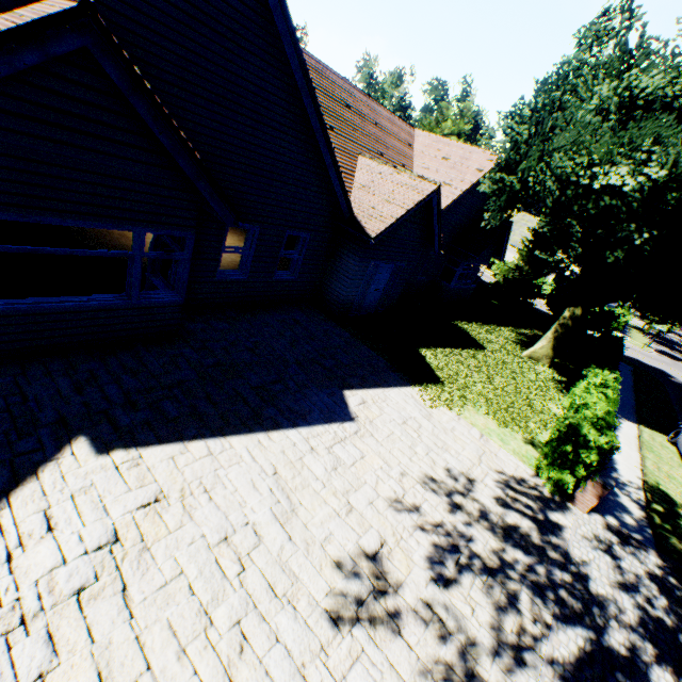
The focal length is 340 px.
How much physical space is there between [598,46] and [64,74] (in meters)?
15.1

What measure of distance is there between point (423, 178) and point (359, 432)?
9135mm

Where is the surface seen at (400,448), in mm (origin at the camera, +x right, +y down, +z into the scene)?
(1318, 2386, 7598)

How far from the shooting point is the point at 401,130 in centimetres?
1783

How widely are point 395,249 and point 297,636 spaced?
38.5 feet

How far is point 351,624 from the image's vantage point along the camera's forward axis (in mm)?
4328

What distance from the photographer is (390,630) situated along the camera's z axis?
4438 mm

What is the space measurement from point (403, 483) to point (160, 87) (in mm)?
8767

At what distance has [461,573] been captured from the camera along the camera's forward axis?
549cm

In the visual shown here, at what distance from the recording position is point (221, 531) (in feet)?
15.6

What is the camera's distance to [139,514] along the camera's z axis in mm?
4559

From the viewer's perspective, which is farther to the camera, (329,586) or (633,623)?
(633,623)

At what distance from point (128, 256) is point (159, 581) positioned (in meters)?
5.39

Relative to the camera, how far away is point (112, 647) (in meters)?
3.42

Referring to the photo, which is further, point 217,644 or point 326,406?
point 326,406

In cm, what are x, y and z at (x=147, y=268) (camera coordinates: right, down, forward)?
(-604, -228, 1066)

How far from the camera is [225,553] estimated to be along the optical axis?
4.52 m

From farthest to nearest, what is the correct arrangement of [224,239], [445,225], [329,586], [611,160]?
[445,225] > [611,160] > [224,239] > [329,586]

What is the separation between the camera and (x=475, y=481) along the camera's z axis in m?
7.55

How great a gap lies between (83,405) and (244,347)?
3.71 m

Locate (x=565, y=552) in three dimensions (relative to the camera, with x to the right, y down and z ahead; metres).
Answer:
(4.39, 4.14, 6.68)

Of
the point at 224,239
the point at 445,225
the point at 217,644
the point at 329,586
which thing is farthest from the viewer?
the point at 445,225

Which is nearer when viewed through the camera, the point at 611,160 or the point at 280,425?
the point at 280,425
